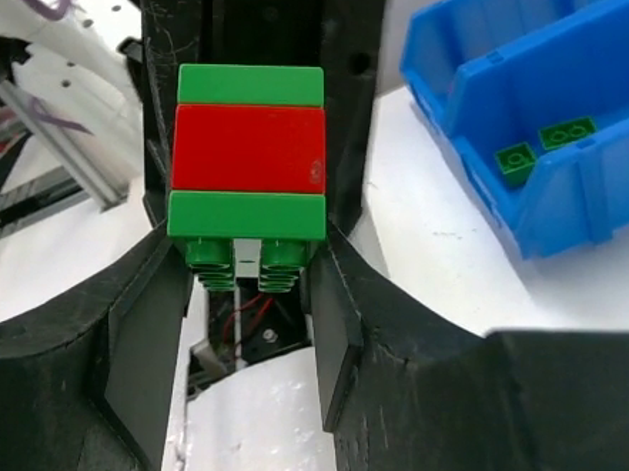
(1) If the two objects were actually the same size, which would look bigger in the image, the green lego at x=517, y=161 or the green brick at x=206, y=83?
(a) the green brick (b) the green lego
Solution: (a)
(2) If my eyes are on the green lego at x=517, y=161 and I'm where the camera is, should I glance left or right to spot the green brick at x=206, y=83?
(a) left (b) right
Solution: (a)
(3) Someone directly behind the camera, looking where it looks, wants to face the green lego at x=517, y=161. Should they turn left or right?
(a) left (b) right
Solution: (b)
